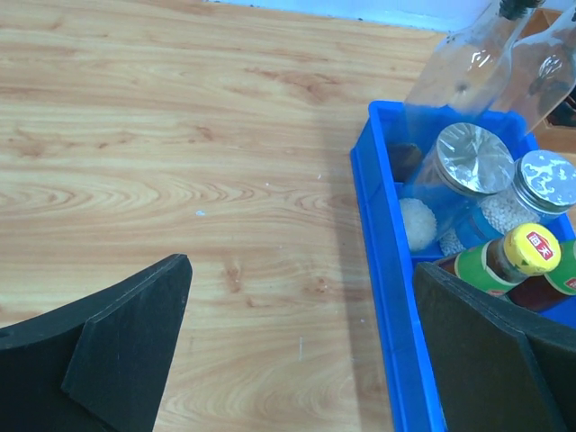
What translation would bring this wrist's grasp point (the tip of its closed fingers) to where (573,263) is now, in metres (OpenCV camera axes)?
(0.208, 0.015, 0.129)

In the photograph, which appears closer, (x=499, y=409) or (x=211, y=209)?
(x=499, y=409)

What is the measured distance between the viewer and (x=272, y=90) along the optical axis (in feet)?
1.69

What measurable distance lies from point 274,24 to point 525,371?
0.59m

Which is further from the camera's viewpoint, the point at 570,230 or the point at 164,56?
the point at 164,56

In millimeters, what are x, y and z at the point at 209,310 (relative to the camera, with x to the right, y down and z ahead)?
(-76, 91, 377)

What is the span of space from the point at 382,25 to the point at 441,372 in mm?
621

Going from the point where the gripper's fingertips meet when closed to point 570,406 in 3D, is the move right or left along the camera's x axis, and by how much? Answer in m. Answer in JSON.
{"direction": "right", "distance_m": 0.041}

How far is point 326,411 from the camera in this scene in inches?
13.86

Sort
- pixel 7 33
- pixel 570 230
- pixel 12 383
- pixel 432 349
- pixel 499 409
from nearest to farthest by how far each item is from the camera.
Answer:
1. pixel 12 383
2. pixel 499 409
3. pixel 432 349
4. pixel 570 230
5. pixel 7 33

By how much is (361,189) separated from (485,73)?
0.18 meters

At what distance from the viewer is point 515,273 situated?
9.64 inches

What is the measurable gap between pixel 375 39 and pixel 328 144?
229 millimetres

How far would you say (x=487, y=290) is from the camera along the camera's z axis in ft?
0.89

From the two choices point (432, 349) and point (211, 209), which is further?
point (211, 209)

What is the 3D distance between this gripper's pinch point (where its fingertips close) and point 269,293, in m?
0.25

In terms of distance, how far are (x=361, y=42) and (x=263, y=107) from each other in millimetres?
210

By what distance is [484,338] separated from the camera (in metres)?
0.09

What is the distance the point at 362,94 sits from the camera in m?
0.54

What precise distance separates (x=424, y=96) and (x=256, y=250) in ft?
0.73

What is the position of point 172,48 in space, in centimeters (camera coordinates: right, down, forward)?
(-15.3, -22.2, 52.0)

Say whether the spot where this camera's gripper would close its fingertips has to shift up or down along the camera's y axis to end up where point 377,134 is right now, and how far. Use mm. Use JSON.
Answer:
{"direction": "up", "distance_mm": 105}

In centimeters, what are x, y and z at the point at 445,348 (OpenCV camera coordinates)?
(4.7, 4.0, 11.4)

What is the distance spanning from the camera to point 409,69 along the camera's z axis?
22.84 inches

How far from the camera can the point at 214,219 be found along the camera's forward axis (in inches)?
16.54

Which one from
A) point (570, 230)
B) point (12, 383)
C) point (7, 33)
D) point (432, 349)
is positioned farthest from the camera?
point (7, 33)

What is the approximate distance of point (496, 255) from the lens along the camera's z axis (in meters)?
0.25
